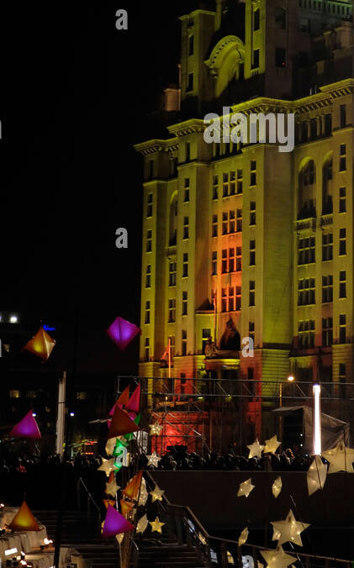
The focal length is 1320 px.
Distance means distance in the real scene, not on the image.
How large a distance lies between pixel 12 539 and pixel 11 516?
2206 mm

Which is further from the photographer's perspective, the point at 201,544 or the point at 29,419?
the point at 201,544

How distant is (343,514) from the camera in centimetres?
5670

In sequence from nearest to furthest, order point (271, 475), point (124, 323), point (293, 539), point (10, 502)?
point (293, 539)
point (124, 323)
point (10, 502)
point (271, 475)

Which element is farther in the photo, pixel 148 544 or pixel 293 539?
pixel 148 544

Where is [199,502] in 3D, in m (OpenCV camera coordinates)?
(0.93, 8.73, 53.84)

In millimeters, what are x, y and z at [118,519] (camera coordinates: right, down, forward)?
(-1127, 4550, 26204)

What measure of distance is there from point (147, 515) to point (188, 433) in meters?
33.6

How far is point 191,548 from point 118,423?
13.7 m

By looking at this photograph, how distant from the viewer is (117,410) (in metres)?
26.5

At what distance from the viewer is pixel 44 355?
24.6m

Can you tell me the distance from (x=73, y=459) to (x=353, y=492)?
11983 millimetres

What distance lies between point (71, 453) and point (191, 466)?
23119 millimetres

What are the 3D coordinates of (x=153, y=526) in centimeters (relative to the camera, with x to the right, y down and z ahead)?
(-60, 639, 3575)

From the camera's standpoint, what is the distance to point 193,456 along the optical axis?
193 feet

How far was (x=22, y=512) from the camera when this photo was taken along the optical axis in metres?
25.8

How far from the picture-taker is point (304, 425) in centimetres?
6431

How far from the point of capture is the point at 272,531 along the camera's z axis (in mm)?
55812

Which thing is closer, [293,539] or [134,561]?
[293,539]

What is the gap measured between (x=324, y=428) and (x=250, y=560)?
3268 centimetres

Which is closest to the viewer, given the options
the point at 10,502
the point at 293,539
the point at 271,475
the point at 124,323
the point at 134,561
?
the point at 293,539

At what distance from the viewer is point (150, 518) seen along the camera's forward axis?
142 ft

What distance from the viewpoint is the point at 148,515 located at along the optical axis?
43.2 metres
